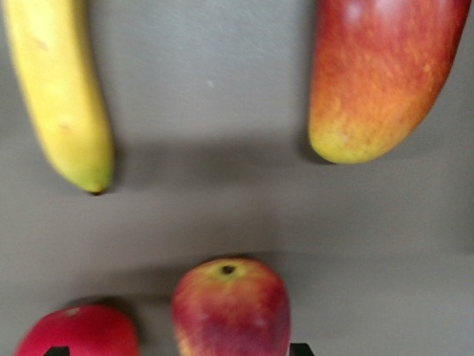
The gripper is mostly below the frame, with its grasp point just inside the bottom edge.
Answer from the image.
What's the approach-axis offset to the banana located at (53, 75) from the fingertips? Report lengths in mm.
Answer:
24mm
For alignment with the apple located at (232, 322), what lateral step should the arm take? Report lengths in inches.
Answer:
1in to the right
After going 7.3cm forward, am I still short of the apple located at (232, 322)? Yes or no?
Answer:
No
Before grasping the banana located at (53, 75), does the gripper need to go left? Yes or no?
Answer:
Yes
